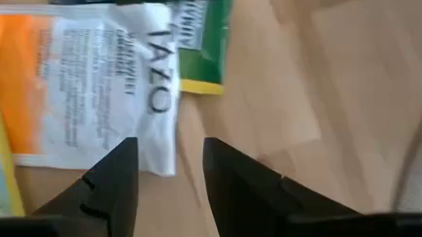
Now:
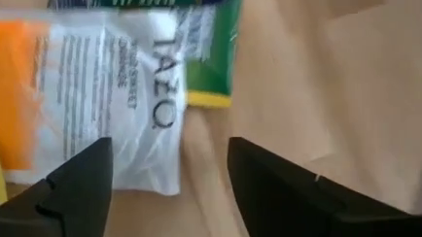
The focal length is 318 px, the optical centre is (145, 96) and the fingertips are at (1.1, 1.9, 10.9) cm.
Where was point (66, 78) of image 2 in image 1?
[68, 68]
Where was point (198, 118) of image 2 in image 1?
[192, 103]
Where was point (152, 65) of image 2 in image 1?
[147, 55]
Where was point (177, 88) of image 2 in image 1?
[171, 76]
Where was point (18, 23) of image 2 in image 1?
[23, 18]
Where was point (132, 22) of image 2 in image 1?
[129, 16]
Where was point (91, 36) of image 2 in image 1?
[91, 29]
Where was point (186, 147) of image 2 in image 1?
[180, 130]
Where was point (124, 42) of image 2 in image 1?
[121, 34]
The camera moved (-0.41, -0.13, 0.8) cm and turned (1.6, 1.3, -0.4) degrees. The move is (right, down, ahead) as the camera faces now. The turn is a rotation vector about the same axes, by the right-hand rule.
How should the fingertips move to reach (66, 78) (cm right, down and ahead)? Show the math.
Same point in image 1: (68, 68)
Lens distortion: small
Without the rotation = (68, 68) rotated by (-1.6, -1.3, 0.4) degrees = (61, 76)
Parallax in x = 61 − 66 = -5 px, too small to triangulate
Depth by eye ≈ 11.0 cm
Right of the camera = (x − centre x) × depth / focal length = (66 − 145) × 11.0 / 318 = -2.7 cm
Down from the camera = (y − centre y) × depth / focal length = (78 − 96) × 11.0 / 318 = -0.6 cm
From the fingertips = (right, down, depth) − fingertips = (-2.7, -0.6, 11.0) − (1.1, 1.9, 10.9) = (-3.8, -2.5, 0.1) cm
Between the fingers? no
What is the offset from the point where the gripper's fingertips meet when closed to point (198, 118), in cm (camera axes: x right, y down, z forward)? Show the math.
Same point in image 1: (192, 103)
Lens distortion: small
Without the rotation = (192, 103) rotated by (-1.6, -1.3, 0.4) degrees = (185, 112)
Parallax in x = 185 − 198 = -13 px
Pixels from centre = 185 − 145 = 40 px
Depth = (focal length × move right − pixels from centre × move ahead) / parallax = (318 × (-0.41) − 40 × 0.8) / (-13) = (-130.38 − 32) / (-13) = -162.38 / (-13) = 12.5 cm
Right of the camera = (x − centre x) × depth / focal length = (198 − 145) × 12.5 / 318 = 2.1 cm
Down from the camera = (y − centre y) × depth / focal length = (118 − 96) × 12.5 / 318 = 0.9 cm
From the fingertips = (right, down, depth) − fingertips = (2.1, 0.9, 12.5) − (1.1, 1.9, 10.9) = (1.0, -1.0, 1.6) cm
Between the fingers? no
